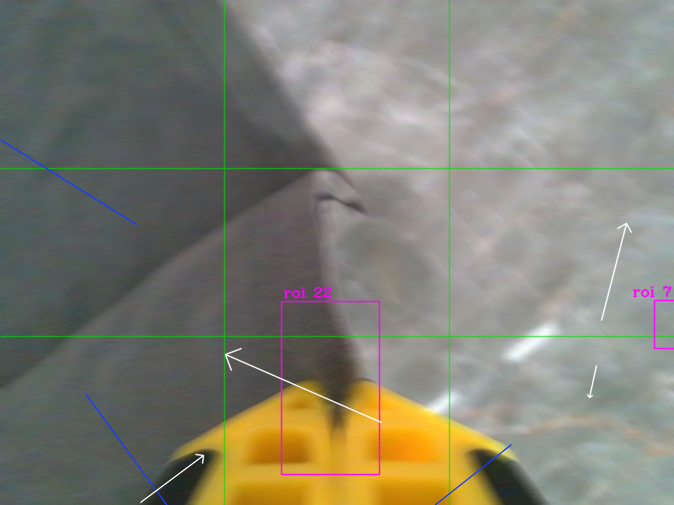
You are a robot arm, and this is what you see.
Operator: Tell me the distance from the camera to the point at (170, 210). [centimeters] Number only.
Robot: 18.4
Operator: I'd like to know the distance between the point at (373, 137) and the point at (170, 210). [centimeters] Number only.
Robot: 9.6
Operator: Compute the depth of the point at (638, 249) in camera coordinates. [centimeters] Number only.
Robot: 17.2
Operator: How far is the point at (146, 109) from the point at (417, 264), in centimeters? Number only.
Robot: 13.7
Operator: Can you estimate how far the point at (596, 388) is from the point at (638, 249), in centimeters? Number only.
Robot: 6.3
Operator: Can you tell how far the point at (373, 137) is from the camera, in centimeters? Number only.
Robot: 17.4
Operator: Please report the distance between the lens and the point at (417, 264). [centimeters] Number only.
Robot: 17.9
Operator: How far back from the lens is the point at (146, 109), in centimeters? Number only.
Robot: 18.0
